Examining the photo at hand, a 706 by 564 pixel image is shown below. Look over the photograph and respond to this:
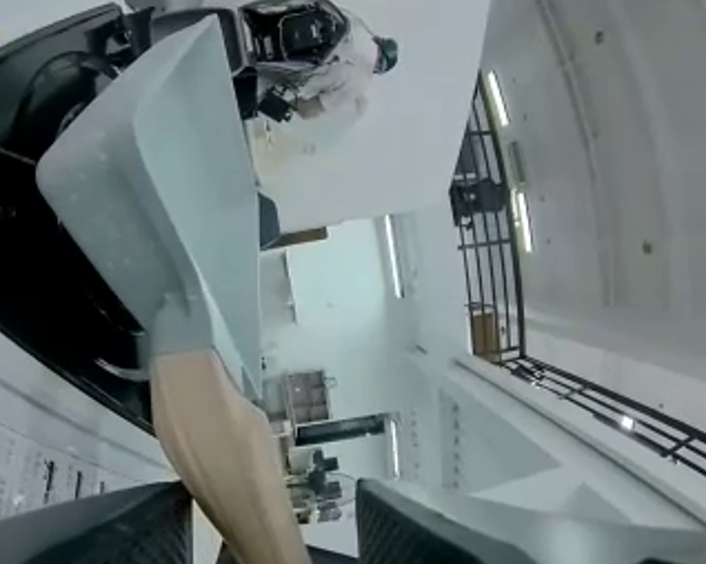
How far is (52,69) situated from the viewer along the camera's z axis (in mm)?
93

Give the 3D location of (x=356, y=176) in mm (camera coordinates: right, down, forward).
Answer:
(35, -749, 2367)

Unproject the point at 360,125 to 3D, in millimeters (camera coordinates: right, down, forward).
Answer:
(78, -1089, 2271)

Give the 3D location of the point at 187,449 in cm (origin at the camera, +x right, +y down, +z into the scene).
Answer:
(-4.7, 4.9, 8.2)

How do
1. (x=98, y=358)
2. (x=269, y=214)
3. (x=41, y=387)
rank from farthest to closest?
(x=269, y=214)
(x=98, y=358)
(x=41, y=387)

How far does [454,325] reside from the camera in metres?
4.167

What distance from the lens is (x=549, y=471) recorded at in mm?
1781

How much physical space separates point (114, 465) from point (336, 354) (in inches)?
185.35

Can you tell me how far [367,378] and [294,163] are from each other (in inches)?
138.41

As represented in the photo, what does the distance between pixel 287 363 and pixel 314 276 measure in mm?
1304

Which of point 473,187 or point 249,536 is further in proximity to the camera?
point 473,187

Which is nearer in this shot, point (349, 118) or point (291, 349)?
point (349, 118)

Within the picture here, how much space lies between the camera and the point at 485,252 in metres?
4.163

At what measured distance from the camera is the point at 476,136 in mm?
3992

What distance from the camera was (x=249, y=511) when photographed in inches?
3.31

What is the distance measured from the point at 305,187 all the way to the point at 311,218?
0.743 feet

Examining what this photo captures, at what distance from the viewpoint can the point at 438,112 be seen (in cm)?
240.3

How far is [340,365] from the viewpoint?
15.597ft

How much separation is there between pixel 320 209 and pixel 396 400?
362.8cm

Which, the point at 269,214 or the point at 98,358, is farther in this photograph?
the point at 269,214

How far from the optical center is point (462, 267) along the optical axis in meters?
4.110

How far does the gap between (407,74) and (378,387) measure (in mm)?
4031

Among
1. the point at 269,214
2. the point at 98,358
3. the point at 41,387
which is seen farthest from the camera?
the point at 269,214
